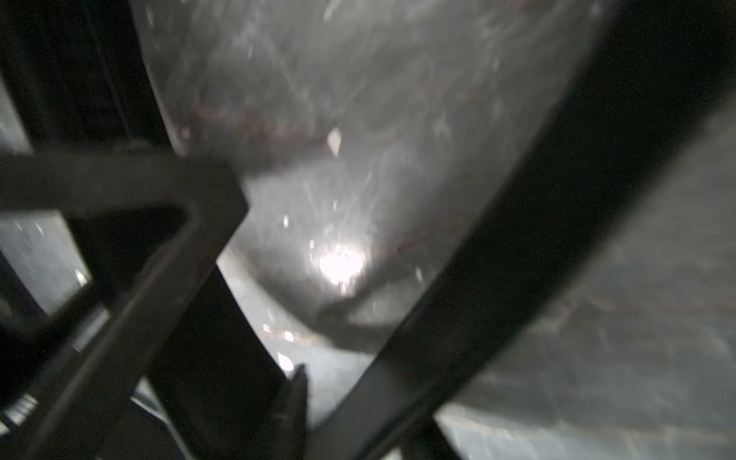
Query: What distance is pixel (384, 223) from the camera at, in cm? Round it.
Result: 8 centimeters
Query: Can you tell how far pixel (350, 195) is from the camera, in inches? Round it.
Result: 3 inches
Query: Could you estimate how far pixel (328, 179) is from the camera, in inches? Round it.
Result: 3 inches
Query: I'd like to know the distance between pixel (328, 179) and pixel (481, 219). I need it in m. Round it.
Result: 0.04 meters
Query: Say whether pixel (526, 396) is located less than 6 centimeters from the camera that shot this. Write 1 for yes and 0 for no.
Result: 0
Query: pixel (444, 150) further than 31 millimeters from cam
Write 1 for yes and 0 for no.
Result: 1
